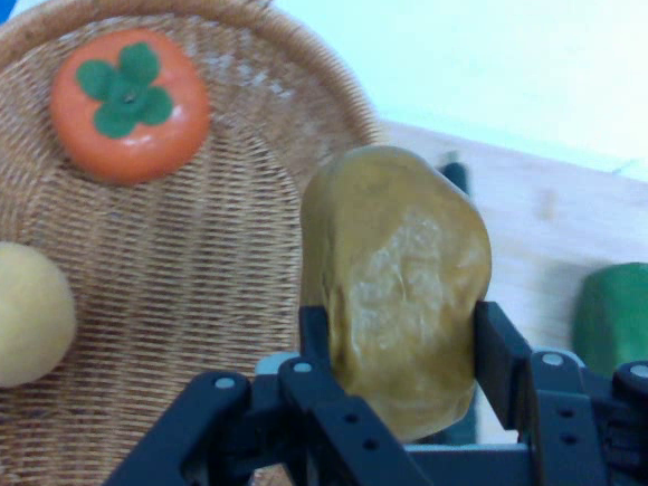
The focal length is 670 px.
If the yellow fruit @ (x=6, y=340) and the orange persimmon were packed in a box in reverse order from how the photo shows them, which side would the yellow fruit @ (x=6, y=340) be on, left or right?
right
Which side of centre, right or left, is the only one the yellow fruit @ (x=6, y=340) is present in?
left
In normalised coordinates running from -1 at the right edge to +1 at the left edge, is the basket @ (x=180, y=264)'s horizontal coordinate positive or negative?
positive
